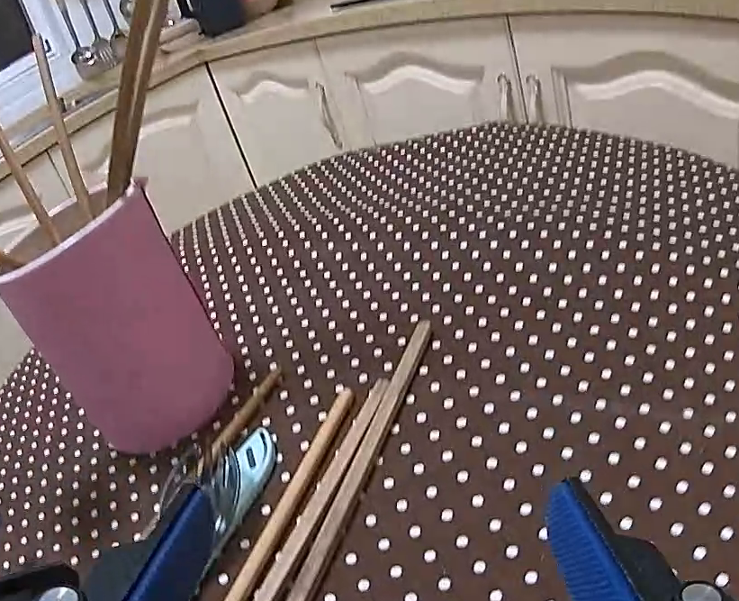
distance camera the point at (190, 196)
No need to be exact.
approx. 119 centimeters
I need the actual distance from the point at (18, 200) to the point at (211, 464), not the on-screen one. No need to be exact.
approx. 98 centimeters
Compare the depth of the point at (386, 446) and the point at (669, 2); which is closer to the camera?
the point at (386, 446)
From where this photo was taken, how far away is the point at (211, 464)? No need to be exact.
approx. 21 centimeters
